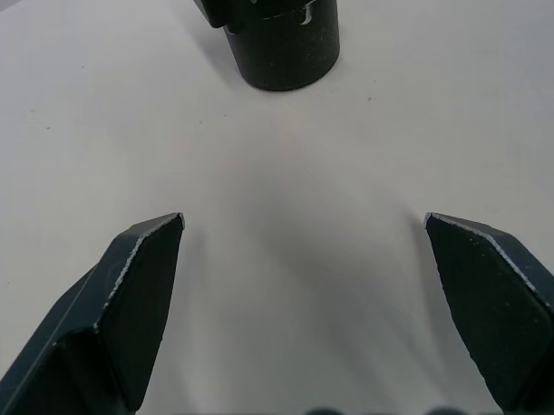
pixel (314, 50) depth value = 142 mm
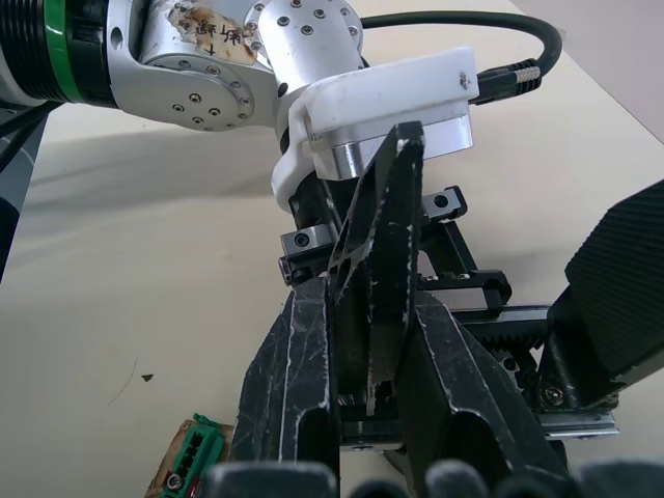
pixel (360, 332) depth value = 77 mm
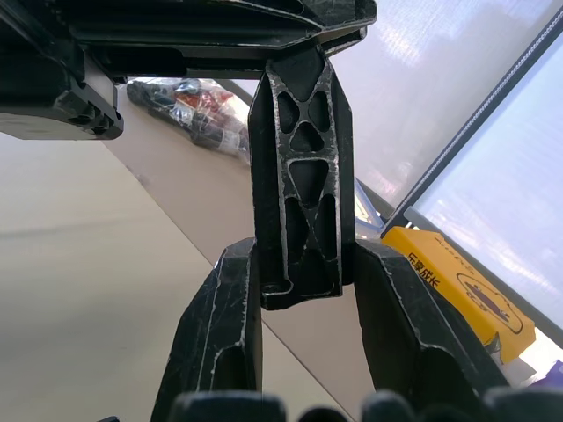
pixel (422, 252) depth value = 486 mm
